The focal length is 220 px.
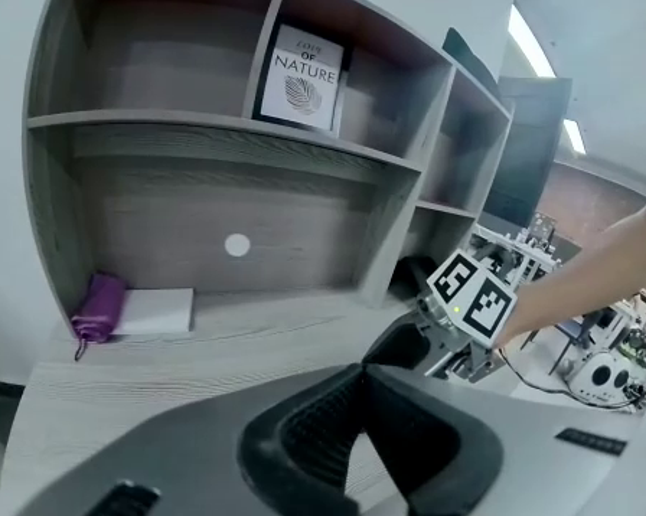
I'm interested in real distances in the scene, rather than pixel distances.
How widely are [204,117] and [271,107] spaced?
0.129m

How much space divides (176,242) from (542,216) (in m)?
3.041

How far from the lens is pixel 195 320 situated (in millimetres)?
391

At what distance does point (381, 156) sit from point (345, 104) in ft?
0.517

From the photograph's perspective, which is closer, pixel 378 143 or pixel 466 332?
pixel 466 332

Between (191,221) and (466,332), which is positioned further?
(191,221)

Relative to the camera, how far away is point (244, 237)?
44.8 centimetres

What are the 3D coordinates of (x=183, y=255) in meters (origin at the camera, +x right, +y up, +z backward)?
(-0.285, 0.005, -0.420)

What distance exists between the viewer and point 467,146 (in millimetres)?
514

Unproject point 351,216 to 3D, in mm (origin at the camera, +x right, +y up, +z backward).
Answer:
(66, 99, -513)

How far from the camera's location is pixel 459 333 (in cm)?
19.0

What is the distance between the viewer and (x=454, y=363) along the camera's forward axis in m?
0.198

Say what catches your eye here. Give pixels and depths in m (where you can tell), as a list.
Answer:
- white book [157, 312]: 0.373 m
- purple pouch [101, 310]

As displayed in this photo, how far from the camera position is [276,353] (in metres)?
0.360

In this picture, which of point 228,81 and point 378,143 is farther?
point 378,143

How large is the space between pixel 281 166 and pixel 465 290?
14.42 inches

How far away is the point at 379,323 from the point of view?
0.474 m

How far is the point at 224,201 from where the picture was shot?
40.1 cm
